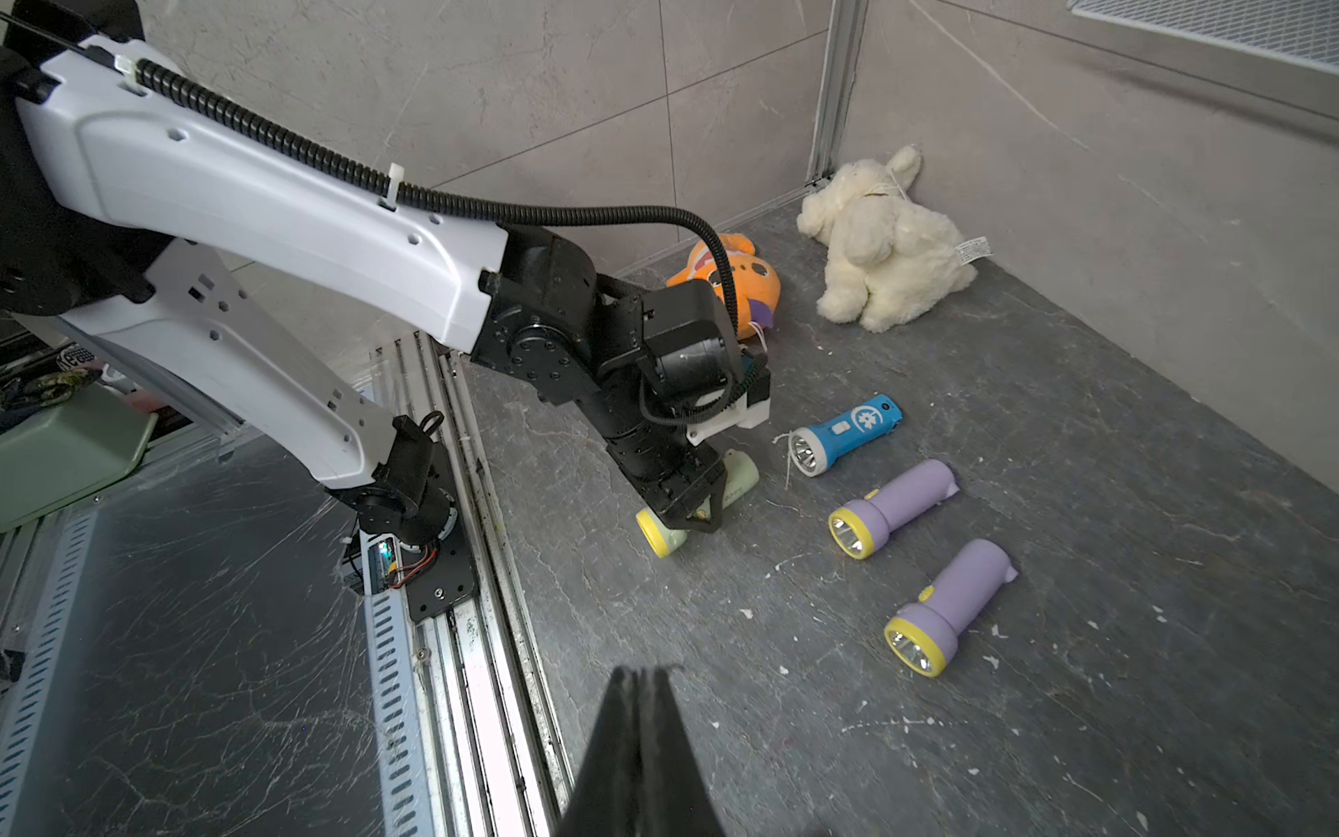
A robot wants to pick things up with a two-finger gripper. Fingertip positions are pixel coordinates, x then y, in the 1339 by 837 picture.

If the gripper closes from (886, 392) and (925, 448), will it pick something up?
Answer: No

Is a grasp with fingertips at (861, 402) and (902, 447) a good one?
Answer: No

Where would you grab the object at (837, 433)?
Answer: [[827, 416], [865, 465]]

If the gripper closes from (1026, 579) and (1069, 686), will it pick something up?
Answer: No

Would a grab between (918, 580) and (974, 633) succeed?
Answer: Yes

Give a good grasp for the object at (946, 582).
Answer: [[915, 578], [978, 635]]

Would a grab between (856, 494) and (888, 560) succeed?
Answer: Yes

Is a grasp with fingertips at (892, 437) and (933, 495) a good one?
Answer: No

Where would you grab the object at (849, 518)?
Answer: [[870, 487], [912, 536]]

